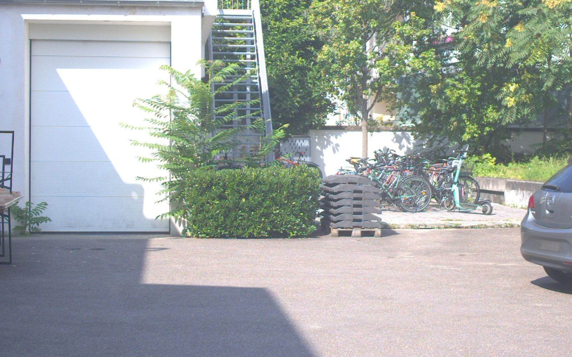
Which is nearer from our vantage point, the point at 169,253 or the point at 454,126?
the point at 169,253

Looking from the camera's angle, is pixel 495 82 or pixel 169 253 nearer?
pixel 169 253

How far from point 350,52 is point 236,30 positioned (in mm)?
5776

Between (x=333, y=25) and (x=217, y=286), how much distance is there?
16005 millimetres

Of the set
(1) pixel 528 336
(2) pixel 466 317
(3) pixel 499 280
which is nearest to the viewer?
(1) pixel 528 336

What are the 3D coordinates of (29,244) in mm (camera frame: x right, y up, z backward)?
(-3606, -927, -16097)

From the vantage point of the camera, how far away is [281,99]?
98.3 feet

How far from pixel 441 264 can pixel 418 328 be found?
5.35 metres

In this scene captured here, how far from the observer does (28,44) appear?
754 inches

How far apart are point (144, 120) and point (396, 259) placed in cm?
661

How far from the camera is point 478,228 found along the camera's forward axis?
65.7ft

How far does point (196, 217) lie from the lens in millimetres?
19450

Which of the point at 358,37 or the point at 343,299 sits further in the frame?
the point at 358,37

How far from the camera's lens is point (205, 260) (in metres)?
14.3

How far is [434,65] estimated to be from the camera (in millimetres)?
29792

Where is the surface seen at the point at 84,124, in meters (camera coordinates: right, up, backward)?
(-3.53, 0.94, -19.97)

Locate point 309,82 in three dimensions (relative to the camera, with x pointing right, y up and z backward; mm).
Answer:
(642, 2553, -30591)

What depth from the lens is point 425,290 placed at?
1171 centimetres

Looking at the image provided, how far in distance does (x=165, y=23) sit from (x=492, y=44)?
9.41 meters

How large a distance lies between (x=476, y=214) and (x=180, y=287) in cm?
1136

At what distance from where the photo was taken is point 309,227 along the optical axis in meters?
17.8

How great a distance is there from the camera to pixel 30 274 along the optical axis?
493 inches

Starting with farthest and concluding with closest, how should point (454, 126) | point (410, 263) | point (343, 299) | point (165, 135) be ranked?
point (454, 126) > point (165, 135) > point (410, 263) > point (343, 299)
